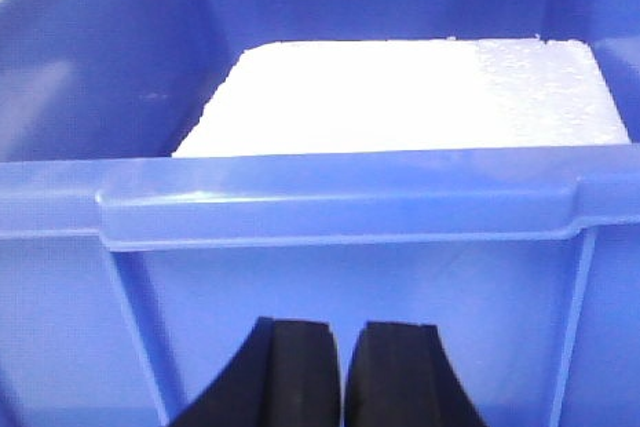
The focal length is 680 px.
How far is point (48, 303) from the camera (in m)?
0.215
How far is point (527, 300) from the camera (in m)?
0.197
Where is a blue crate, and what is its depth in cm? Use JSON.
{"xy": [342, 208], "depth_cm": 15.2}
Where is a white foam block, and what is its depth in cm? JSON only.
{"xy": [410, 90], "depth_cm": 42.9}
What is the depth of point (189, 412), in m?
0.085
